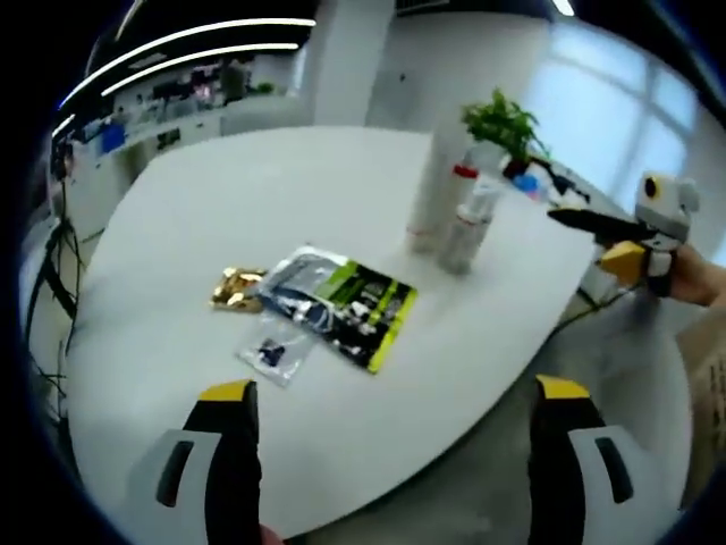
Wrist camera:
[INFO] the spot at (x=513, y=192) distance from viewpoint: 74.9 cm
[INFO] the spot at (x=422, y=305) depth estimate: 27.1 cm
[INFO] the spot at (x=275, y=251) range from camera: 28.5 cm
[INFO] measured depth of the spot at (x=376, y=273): 29.0 cm
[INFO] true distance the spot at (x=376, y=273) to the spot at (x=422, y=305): 6.8 cm
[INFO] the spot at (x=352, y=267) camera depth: 28.9 cm
